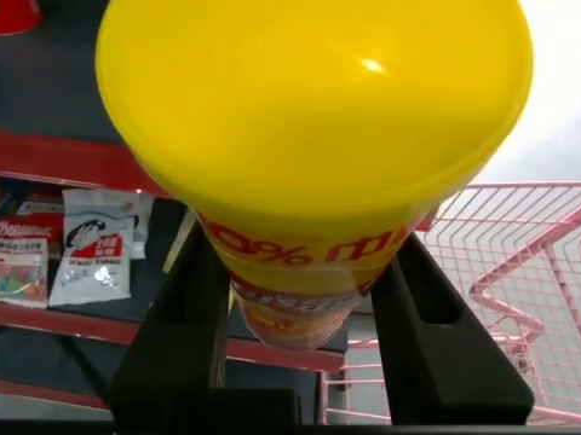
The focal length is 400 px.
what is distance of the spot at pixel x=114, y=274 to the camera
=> about 67.9 centimeters
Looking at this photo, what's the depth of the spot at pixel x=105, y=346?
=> about 100.5 centimeters
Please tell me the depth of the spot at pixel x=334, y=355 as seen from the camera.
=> about 65.7 centimeters
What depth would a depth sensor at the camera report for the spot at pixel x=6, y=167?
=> about 33.9 centimeters
